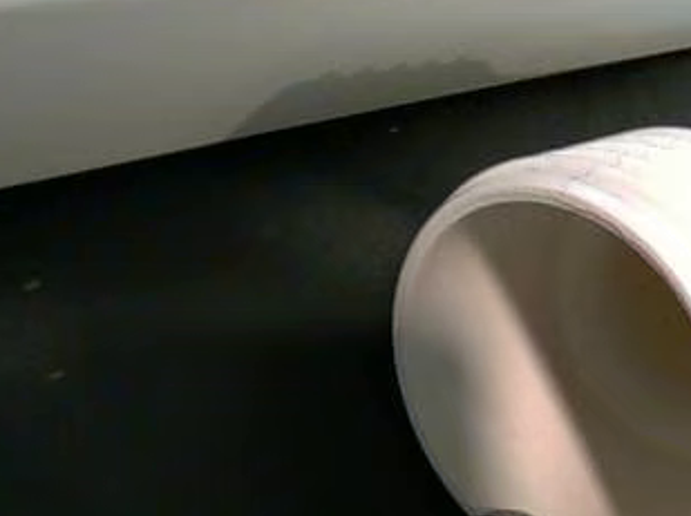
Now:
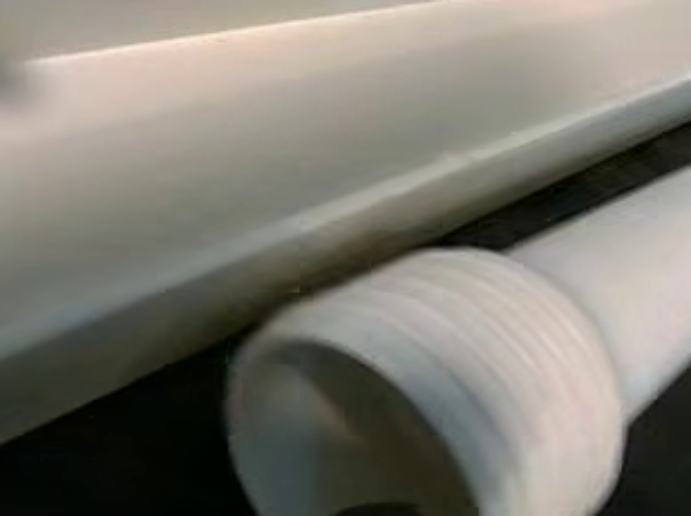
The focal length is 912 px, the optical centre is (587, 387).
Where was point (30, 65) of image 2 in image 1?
out of view
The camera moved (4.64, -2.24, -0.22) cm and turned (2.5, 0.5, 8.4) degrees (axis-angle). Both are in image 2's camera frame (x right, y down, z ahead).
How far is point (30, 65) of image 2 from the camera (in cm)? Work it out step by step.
In image 1: out of view, so can't triangulate
Depth ≈ 13.4 cm
